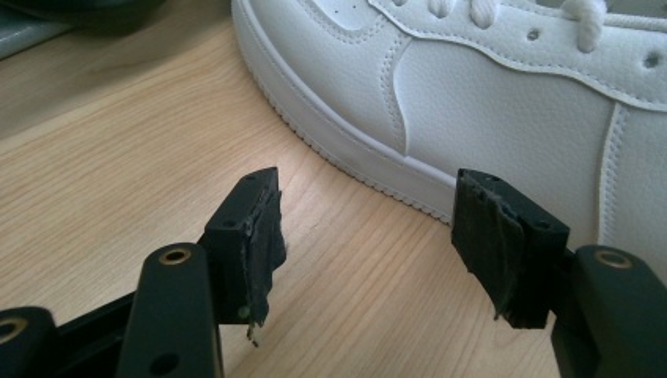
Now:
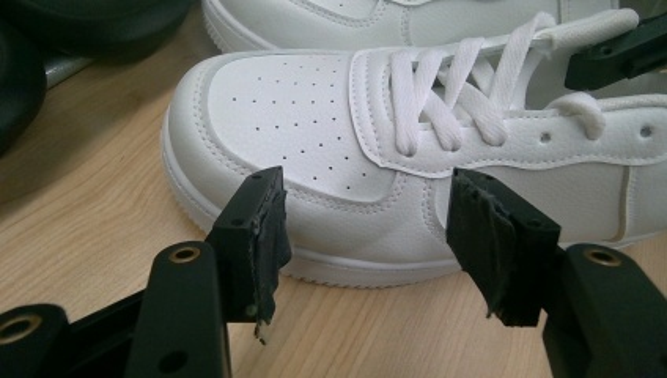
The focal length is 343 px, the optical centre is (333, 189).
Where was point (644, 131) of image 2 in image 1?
moved
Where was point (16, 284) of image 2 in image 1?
[146, 123]
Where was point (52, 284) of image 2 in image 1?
[172, 128]
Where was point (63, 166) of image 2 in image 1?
[184, 43]
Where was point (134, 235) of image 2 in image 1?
[237, 105]
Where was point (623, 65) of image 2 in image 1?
moved
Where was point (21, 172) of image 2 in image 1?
[152, 43]
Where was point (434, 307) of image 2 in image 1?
hidden
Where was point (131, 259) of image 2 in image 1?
[234, 122]
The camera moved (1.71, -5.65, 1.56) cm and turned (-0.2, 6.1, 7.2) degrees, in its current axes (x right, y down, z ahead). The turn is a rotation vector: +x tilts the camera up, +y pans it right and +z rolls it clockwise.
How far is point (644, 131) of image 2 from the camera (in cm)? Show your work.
Same point in image 1: it moved, so can't triangulate
Depth ≈ 11.9 cm
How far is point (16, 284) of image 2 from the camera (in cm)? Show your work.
Same point in image 1: (146, 123)
Lens distortion: small
Without the rotation = (146, 123) rotated by (0.2, -6.1, -7.2) degrees = (88, 145)
Disparity in y = 145 - 284 = -139 px
Pixels from centre = 145 - 189 = -44 px
Depth = (focal length · move down - pixels from centre · move ahead) / disparity = (343 · (-5.65) - (-44) · 1.56) / (-139) = (-1937.95 - (-68.64)) / (-139) = -1869.31 / (-139) = 13.4 cm
